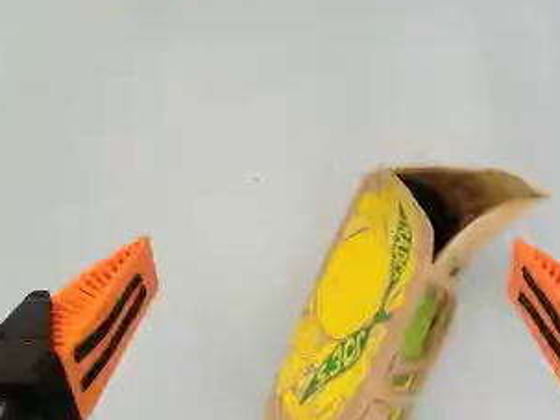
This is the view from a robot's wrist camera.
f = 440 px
- Work out how far the pale floor at x=4, y=121 is from the camera's viewpoint. Use m. Digits only.
= 0.953
- What distance is the bag at x=346, y=319 from the camera at? Use m. Digits only.
= 0.658
- How far apart are the pale floor at x=4, y=121 and the bag at x=346, y=319 in real space, point to point? Use m. Digits only.
= 0.793
- Which is the far one, the surface at x=106, y=184 or the surface at x=553, y=413?
= surface at x=106, y=184
